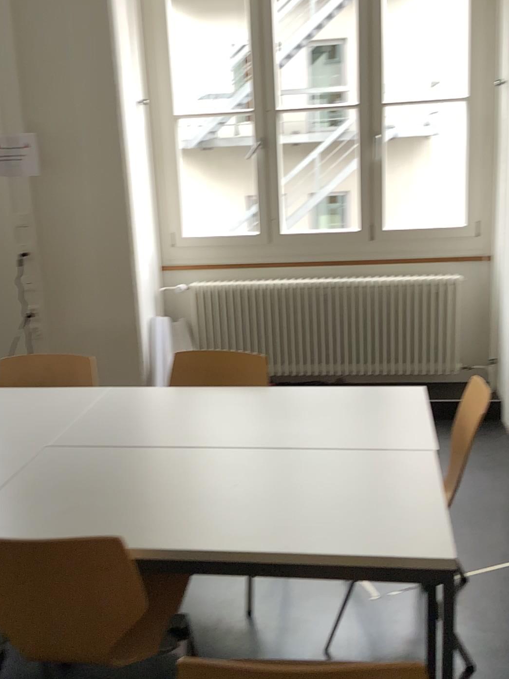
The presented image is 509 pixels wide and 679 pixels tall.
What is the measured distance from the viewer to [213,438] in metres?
2.45

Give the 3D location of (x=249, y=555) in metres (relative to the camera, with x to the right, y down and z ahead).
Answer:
(-0.01, 0.48, 1.76)

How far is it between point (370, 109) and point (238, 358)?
213cm

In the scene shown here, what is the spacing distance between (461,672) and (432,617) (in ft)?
3.11

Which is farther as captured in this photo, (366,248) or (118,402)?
(366,248)

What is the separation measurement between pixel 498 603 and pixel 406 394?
0.80 metres

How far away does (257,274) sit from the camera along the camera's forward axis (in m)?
4.80

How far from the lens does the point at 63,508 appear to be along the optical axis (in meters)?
2.00

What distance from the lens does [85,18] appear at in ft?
13.4

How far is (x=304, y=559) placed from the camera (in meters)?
1.73

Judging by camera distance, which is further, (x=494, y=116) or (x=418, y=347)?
(x=418, y=347)

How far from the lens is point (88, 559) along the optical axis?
68.6 inches

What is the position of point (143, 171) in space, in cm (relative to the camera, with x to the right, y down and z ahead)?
(-65, -98, 452)

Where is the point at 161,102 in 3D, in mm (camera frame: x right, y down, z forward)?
(-559, -1435, 4662)

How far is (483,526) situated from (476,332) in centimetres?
178

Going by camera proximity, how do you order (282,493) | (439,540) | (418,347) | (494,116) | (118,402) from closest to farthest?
(439,540) < (282,493) < (118,402) < (494,116) < (418,347)

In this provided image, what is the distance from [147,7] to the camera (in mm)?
4462

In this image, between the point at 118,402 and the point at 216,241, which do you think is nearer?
the point at 118,402

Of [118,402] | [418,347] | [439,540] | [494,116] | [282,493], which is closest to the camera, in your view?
[439,540]

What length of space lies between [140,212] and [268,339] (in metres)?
1.10

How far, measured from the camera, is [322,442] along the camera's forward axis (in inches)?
93.4

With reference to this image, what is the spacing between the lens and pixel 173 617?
1.99 meters

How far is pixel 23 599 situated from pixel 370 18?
375cm
